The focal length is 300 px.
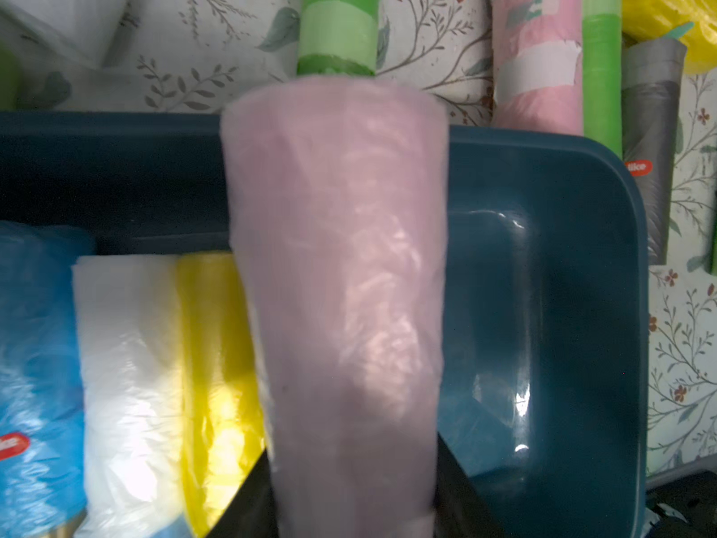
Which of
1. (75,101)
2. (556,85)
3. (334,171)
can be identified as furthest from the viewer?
(556,85)

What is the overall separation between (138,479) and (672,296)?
414mm

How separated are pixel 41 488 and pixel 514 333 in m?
0.272

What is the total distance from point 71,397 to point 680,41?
40.5cm

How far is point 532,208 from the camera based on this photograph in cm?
20.6

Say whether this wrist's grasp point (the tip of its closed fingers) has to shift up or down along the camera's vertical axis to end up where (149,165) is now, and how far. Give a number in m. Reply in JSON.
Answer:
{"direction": "up", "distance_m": 0.091}

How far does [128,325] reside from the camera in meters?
0.128

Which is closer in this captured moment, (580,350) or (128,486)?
(128,486)

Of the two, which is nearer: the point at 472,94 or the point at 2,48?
the point at 2,48

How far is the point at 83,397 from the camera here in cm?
13.0

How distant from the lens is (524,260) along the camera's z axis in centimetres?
22.1

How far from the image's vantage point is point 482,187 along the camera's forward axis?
0.194 meters

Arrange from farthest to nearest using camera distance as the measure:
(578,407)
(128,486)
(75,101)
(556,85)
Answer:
1. (578,407)
2. (556,85)
3. (75,101)
4. (128,486)

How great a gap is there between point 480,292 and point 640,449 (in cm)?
11.8

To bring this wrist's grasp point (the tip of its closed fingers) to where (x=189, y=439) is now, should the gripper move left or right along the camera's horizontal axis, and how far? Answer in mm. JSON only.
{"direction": "left", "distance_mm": 76}

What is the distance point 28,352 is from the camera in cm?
11.9

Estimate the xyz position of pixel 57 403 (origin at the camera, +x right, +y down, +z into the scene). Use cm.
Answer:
(-12.6, 5.3, 12.4)

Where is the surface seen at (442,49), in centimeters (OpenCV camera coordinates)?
(5.7, -14.2, 20.8)

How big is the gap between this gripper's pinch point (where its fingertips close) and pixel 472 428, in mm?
168

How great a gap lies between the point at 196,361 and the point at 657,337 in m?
0.372

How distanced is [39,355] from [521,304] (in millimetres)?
271

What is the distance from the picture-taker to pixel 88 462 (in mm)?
126

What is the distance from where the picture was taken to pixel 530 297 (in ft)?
0.728

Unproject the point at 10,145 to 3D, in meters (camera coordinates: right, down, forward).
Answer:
(-0.117, -0.039, 0.099)

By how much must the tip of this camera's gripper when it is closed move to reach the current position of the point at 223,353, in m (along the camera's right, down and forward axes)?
(-0.060, -0.014, 0.042)

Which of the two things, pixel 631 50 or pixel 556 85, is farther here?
pixel 631 50

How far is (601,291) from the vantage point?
0.601 feet
